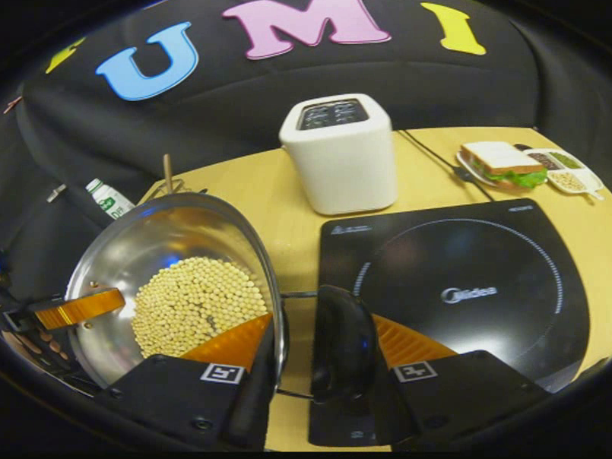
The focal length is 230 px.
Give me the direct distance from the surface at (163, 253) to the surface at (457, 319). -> Approximately 11.6 in.
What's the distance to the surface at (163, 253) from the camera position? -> Approximately 8.5 in.
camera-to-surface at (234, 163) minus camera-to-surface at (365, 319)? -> Approximately 19.2 in.
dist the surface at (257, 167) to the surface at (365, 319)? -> Approximately 19.6 in.
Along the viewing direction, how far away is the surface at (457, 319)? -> Approximately 5.5 in.
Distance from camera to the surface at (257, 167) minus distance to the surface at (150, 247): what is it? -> Approximately 12.6 in.
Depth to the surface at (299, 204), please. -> Approximately 15.0 in.
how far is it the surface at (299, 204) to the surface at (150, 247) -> Approximately 9.6 in.
